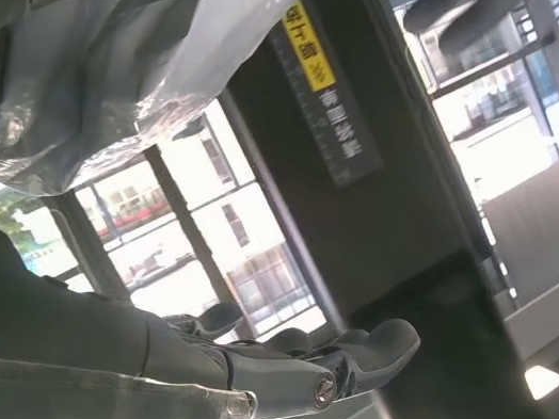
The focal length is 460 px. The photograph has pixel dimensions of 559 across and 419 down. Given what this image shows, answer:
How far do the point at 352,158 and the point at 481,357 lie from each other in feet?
0.705

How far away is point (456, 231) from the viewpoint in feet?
1.298

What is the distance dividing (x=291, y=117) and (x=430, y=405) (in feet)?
0.906

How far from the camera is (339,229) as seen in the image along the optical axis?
376 mm

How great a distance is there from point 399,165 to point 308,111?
0.293 feet

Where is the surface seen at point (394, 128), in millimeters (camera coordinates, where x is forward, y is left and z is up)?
(383, -96, 68)

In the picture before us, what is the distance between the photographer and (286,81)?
0.365 meters

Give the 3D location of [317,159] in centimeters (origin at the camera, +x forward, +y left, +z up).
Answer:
(37.2, -3.1, 4.0)

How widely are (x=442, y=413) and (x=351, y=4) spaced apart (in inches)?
14.09

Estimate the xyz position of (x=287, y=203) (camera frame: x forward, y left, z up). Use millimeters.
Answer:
(371, -7, 5)

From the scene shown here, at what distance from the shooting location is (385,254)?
1.261ft

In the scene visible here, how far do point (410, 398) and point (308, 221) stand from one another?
0.180m

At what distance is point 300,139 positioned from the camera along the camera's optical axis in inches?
14.52

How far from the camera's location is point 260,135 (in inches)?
14.35

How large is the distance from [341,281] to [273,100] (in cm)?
15.6

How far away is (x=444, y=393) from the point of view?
39.6 centimetres

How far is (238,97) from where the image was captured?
0.359m

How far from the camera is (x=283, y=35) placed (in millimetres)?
364
